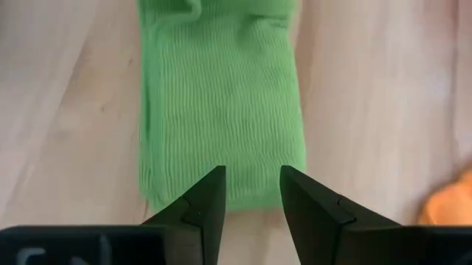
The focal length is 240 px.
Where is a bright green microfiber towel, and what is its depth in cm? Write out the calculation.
Pixel: (222, 110)
Edge pixels: (142, 105), (299, 104)
Size in the image = √((299 − 142)² + (105 − 104)²) = 157 px
Real size ≈ 9.6 cm
Distance = focal length × real size / size in the image = 240 × 9.6 / 157 = 14.7 cm
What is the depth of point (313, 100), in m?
0.17
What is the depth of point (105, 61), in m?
0.15
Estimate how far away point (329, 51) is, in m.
0.18
